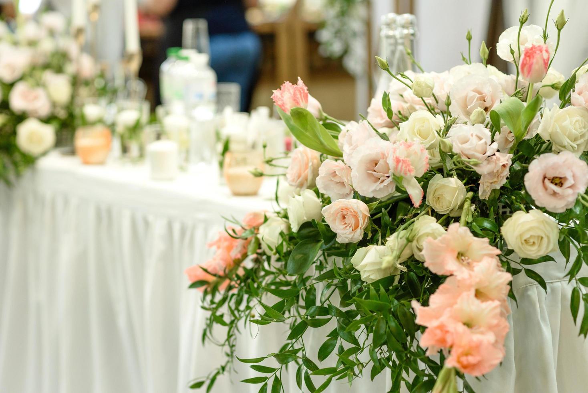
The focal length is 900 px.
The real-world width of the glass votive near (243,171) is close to 8 centimeters.
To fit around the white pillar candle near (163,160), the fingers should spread 6 centimeters.
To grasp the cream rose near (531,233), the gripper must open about 7 centimeters.
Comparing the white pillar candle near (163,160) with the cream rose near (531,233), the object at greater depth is the white pillar candle.
